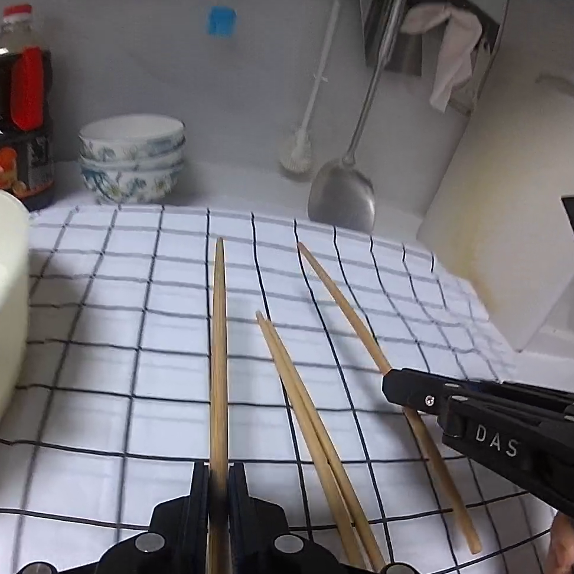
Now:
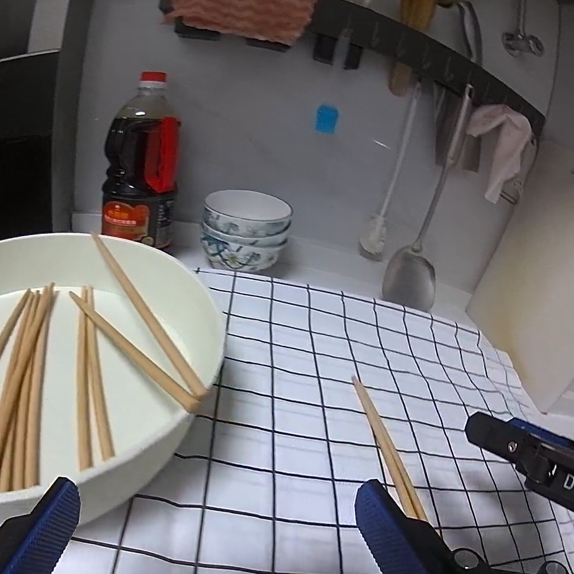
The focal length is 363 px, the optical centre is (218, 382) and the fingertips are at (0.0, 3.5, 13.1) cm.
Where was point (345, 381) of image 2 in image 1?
[246, 320]
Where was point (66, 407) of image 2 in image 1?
out of view
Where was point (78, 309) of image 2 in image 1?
out of view
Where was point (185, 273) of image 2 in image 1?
[15, 212]
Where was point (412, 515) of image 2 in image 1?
[340, 506]
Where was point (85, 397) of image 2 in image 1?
out of view
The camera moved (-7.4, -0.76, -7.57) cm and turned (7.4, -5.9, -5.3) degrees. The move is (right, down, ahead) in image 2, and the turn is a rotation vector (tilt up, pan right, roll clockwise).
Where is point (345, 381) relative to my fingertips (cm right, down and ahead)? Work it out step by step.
Match in image 1: (246, 320)
Lens distortion: too large to triangulate
Depth ≈ 34.3 cm
Right of the camera ≈ 12.5 cm
Down from the camera ≈ -0.1 cm
Offset = (right, down, depth) - fingertips = (12.5, -0.1, 34.3) - (0.0, 3.5, 13.1) = (12.5, -3.6, 21.2) cm
Is that point where the fingertips would close? no
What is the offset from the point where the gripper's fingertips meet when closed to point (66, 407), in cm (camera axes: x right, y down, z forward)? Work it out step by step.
Match in image 1: out of view, so can't triangulate
Depth ≈ 23.3 cm
Right of the camera ≈ -10.4 cm
Down from the camera ≈ 1.7 cm
Offset = (right, down, depth) - fingertips = (-10.4, 1.7, 23.3) - (0.0, 3.5, 13.1) = (-10.4, -1.8, 10.2) cm
Is that point where the fingertips would close? no
